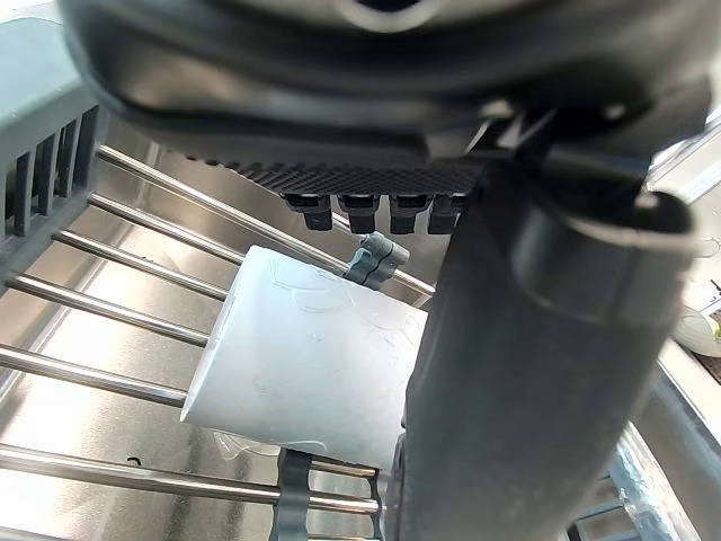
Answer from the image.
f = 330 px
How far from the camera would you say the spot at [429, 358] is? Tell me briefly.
The camera is 2.4 inches from the spot at [429, 358].
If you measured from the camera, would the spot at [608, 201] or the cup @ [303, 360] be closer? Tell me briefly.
Should be the spot at [608, 201].
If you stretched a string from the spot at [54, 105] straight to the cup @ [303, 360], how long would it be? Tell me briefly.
roughly 6.1 inches
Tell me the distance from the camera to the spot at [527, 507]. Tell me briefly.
2.4 inches from the camera.
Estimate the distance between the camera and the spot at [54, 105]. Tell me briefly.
Close to 5.7 inches.
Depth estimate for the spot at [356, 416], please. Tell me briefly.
It's about 5.4 inches away.
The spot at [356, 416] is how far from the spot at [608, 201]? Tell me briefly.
Just about 4.7 inches.
